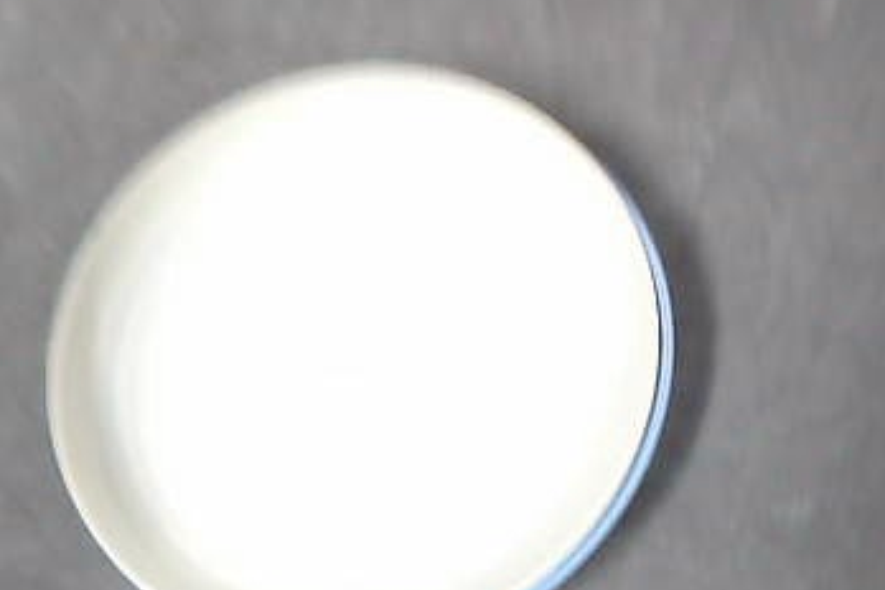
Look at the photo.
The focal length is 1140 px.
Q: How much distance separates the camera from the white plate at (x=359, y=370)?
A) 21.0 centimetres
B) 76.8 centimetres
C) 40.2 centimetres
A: C) 40.2 centimetres
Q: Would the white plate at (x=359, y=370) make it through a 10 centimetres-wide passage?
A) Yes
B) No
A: B) No
